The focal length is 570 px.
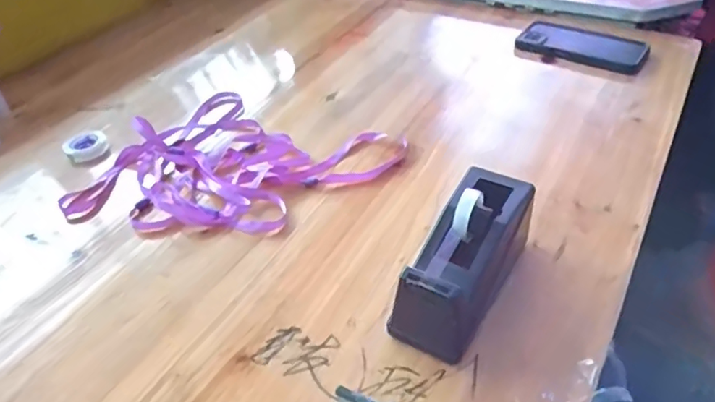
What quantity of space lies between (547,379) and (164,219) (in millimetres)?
372

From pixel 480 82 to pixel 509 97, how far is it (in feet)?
0.164

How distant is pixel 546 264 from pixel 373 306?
0.154 metres

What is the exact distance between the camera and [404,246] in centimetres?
52.0

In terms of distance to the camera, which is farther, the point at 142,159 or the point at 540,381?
the point at 142,159

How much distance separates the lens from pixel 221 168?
0.622 meters

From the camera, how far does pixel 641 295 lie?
4.116 feet

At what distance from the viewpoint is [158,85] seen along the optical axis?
2.550 feet

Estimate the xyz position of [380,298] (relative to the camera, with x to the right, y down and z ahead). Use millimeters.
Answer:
(19, 80, 474)

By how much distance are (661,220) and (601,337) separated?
3.073 feet

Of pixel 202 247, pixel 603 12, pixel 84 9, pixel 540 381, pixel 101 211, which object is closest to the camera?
pixel 540 381

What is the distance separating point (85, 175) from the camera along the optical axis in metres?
0.617

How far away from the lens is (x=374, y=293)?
47.9 centimetres

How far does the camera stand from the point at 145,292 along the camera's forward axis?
509 millimetres

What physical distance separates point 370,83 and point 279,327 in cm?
40.0

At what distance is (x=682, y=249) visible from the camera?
1204 mm

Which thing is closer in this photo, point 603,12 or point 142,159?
point 142,159

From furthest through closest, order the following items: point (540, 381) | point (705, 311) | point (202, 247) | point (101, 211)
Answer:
point (705, 311)
point (101, 211)
point (202, 247)
point (540, 381)

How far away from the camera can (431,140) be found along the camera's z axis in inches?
25.43

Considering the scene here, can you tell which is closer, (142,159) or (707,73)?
(142,159)

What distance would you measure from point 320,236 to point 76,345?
0.751 feet

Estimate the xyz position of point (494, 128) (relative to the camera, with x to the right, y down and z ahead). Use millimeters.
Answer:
(158, -84, 659)

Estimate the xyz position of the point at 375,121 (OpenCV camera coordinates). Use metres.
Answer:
(0.021, -0.095, 0.682)
